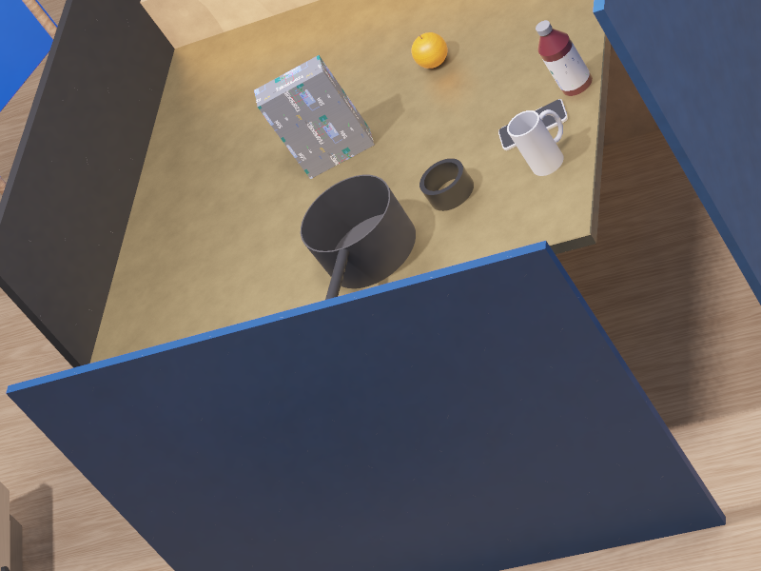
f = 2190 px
the pot at (358, 232) z distance from camera: 4.41 metres
the bottle at (562, 60) z distance from camera: 4.30 metres
point (589, 182) z distance from camera: 4.17 metres
the mug at (536, 141) z distance from camera: 4.19 metres
point (616, 162) z distance from camera: 5.22 metres
point (35, 29) z distance from camera: 5.52 metres
distance camera to point (594, 178): 4.17 metres
